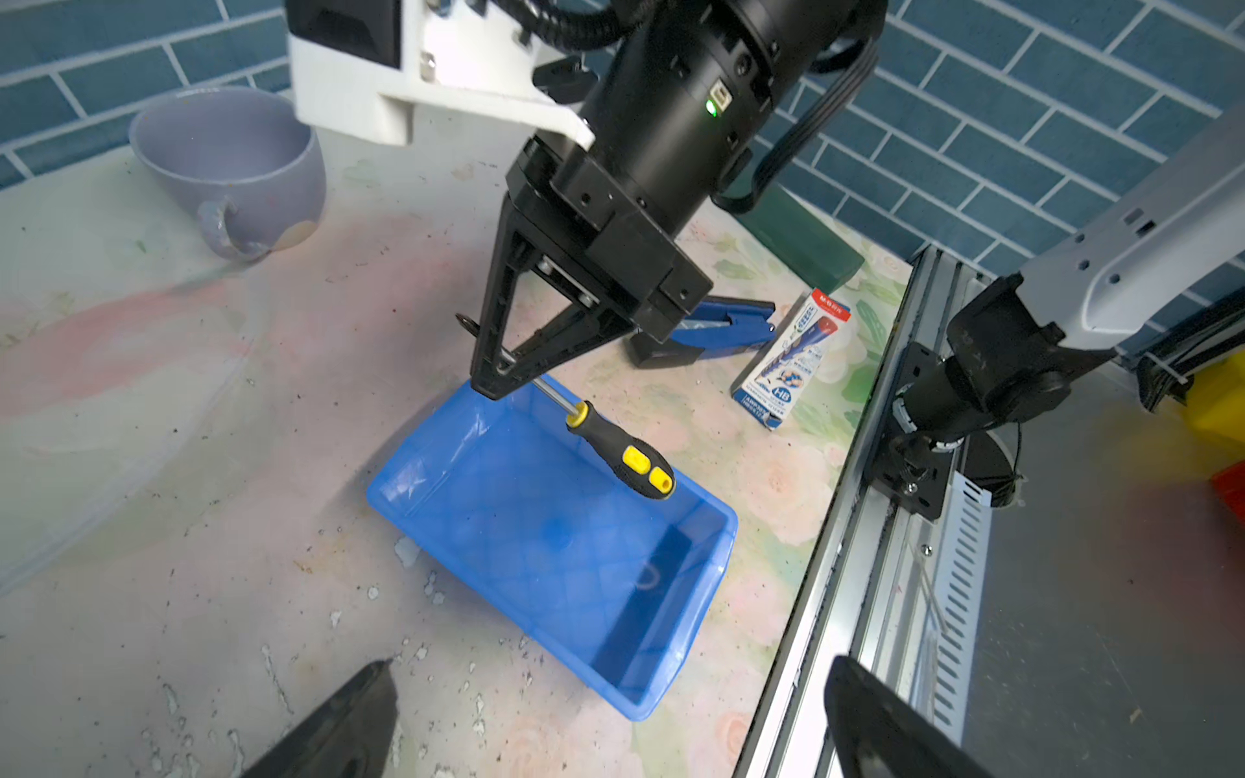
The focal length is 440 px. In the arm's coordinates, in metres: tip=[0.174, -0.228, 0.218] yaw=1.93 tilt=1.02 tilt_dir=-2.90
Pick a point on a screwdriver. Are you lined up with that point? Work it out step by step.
Screwdriver: at (642, 468)
Spot straight below the gripper: (538, 685)
Error right in the image: about 0.041 m
Error up in the image: about 0.093 m
Image right, in the arm's axes = (cos(yaw), sin(yaw)) = (cos(1.93), sin(1.93)) = (-0.352, 0.936)
Image up, in the arm's axes = (-sin(yaw), cos(yaw)) = (-0.936, -0.352)
Move = error right * image right + error up * image up = 0.041 * (-0.352, 0.936) + 0.093 * (-0.936, -0.352) = (-0.101, 0.006) m
Goal = tip + move = (0.174, -0.228) + (-0.101, 0.006) = (0.073, -0.222) m
Length of the move = sqrt((-0.101)^2 + 0.006^2) = 0.101 m
Lined up (within 0.02 m)? 0.101 >= 0.02, so no
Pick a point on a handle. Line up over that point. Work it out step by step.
Handle: at (214, 209)
Spot straight below the gripper: (538, 685)
Error right in the image: about -0.252 m
Error up in the image: about 0.270 m
Image right, in the arm's axes = (cos(yaw), sin(yaw)) = (cos(1.93), sin(1.93)) = (-0.352, 0.936)
Image up, in the arm's axes = (-sin(yaw), cos(yaw)) = (-0.936, -0.352)
Move = error right * image right + error up * image up = -0.252 * (-0.352, 0.936) + 0.270 * (-0.936, -0.352) = (-0.164, -0.331) m
Goal = tip + move = (0.174, -0.228) + (-0.164, -0.331) = (0.010, -0.559) m
Length of the move = sqrt((-0.164)^2 + (-0.331)^2) = 0.369 m
Lined up already (within 0.02 m)? 0.369 >= 0.02, so no
